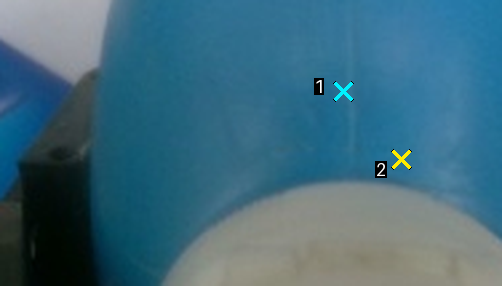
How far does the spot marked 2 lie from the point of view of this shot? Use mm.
65

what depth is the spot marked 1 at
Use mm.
65

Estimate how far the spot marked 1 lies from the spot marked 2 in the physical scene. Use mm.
10

